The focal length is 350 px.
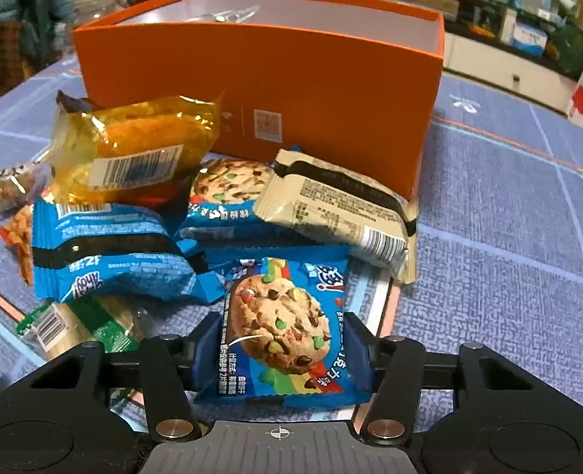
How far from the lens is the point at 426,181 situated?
9.94 inches

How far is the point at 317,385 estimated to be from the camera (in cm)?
12.2

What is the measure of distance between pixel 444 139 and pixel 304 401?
26.8 centimetres

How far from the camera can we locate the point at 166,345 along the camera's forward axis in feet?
0.30

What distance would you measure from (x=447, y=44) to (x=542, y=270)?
133.7cm

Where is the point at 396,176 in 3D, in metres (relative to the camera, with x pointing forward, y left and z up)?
(0.225, -0.069, 0.039)

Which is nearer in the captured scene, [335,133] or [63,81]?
[335,133]

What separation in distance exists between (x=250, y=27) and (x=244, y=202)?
10.5 cm

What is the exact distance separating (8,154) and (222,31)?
10.91 inches

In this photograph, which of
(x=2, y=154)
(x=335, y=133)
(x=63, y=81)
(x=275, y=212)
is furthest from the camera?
(x=63, y=81)

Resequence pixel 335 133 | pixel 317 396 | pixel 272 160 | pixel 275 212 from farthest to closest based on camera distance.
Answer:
1. pixel 272 160
2. pixel 335 133
3. pixel 275 212
4. pixel 317 396

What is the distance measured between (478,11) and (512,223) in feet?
4.76

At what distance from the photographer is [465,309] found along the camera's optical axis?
7.00 inches

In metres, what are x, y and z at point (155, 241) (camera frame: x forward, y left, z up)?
(0.169, 0.067, -0.002)

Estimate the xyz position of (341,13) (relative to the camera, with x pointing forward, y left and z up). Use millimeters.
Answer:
(302, -50, 220)

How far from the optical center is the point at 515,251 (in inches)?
8.17

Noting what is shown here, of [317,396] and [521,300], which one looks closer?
[317,396]

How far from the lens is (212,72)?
21.6 centimetres

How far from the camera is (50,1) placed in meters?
0.95

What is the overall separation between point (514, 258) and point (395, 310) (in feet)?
0.33

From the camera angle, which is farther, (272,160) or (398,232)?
(272,160)

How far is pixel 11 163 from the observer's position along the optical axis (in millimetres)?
274

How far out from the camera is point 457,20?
1.16 meters
